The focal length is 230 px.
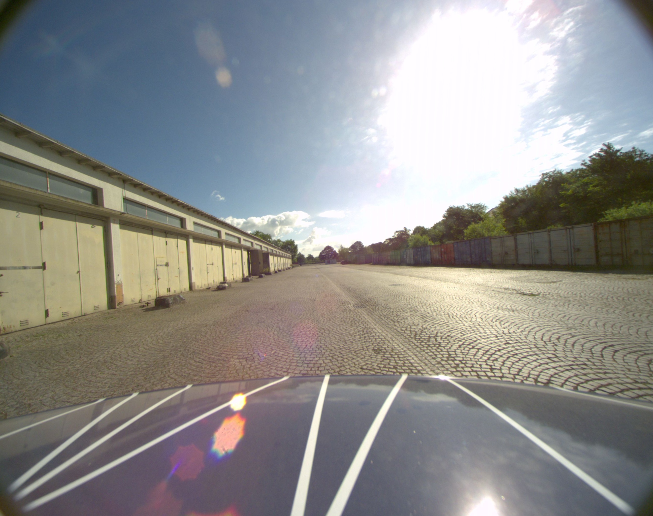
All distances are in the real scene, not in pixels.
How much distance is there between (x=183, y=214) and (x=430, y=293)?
15172 mm

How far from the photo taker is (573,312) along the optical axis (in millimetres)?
6003

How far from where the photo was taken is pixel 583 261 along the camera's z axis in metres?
13.7

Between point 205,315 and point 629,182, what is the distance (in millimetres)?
43031

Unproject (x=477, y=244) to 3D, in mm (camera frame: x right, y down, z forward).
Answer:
(14381, -1541, 22090)

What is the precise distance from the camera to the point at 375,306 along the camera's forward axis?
8545 millimetres

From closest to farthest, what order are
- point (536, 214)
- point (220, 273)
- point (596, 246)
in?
point (596, 246), point (220, 273), point (536, 214)

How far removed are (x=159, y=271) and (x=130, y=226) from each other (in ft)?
9.13

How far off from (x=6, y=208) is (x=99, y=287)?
3506 mm

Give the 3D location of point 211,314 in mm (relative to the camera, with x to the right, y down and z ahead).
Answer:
(-4101, 1902, 8071)

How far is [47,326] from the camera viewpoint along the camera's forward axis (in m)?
6.94

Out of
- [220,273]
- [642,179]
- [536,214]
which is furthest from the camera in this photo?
[536,214]

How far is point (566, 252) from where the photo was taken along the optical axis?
14.5 metres

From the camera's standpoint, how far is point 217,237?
2035 centimetres

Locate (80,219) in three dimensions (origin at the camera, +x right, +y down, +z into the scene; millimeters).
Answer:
(-8763, -1458, 8146)

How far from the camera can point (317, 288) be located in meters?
14.7

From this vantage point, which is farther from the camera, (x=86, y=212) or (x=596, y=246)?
(x=596, y=246)

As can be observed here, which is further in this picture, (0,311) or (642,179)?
(642,179)

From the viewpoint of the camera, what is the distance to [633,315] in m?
5.61

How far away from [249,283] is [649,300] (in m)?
21.1

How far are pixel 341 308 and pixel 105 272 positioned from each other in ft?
30.8

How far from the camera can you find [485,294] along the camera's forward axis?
942 centimetres

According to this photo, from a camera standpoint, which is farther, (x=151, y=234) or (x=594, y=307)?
(x=151, y=234)
